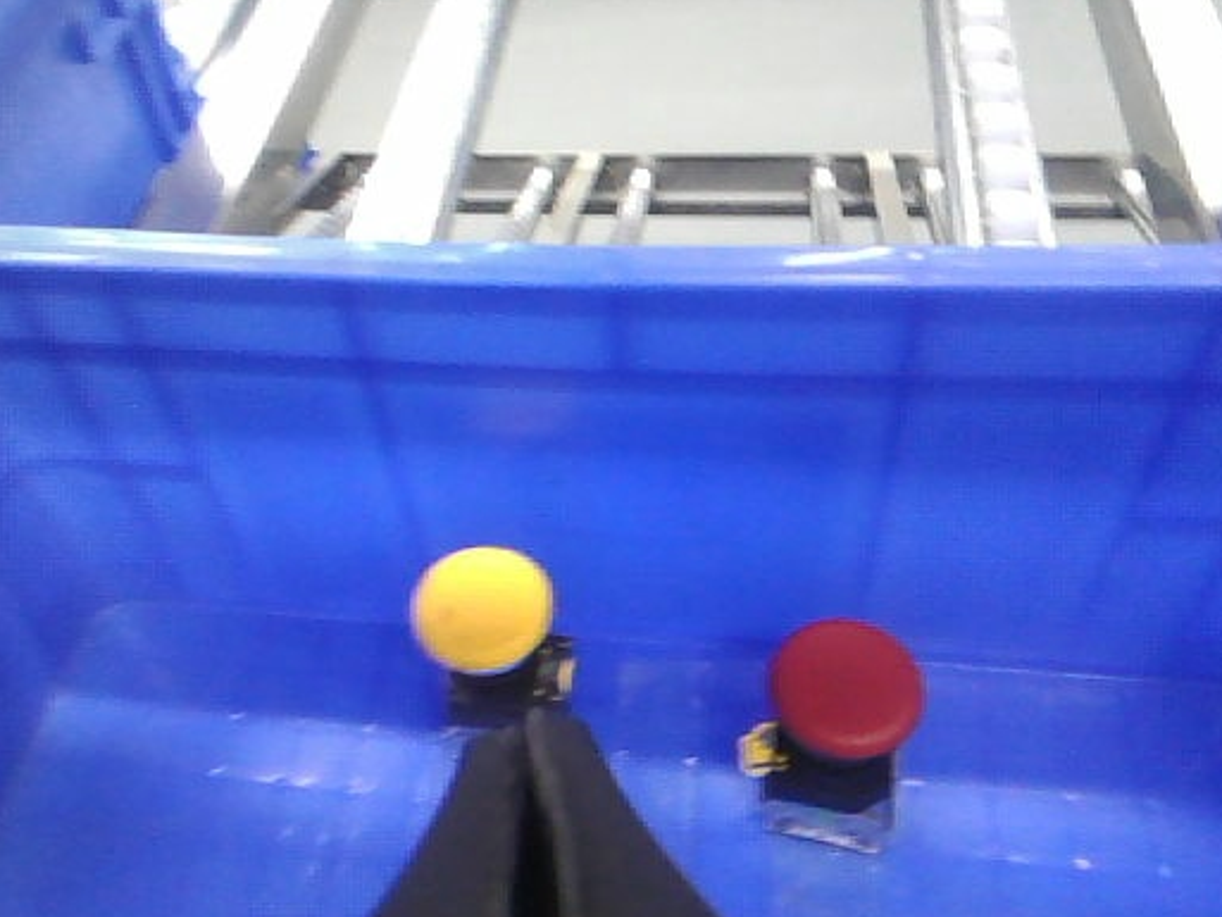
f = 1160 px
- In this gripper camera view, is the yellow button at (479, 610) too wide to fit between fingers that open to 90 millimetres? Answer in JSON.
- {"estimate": false}
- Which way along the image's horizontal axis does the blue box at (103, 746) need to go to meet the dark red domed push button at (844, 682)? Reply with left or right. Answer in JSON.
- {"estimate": "right"}
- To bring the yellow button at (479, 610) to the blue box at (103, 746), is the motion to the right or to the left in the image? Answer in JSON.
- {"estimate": "left"}
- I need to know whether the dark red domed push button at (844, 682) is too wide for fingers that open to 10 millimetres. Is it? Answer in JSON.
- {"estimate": true}
